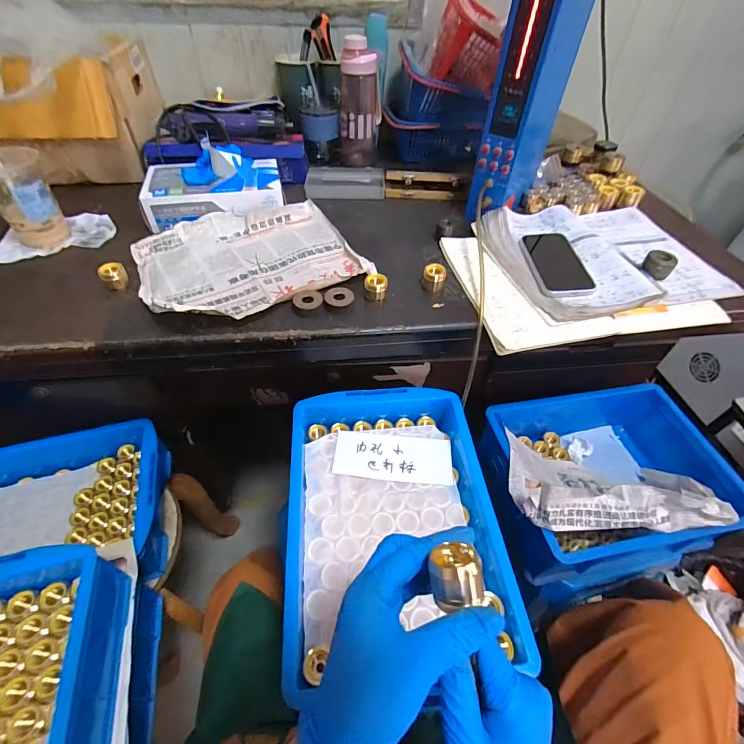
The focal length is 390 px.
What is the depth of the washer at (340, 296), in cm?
53.2
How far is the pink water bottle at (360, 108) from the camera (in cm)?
78.2
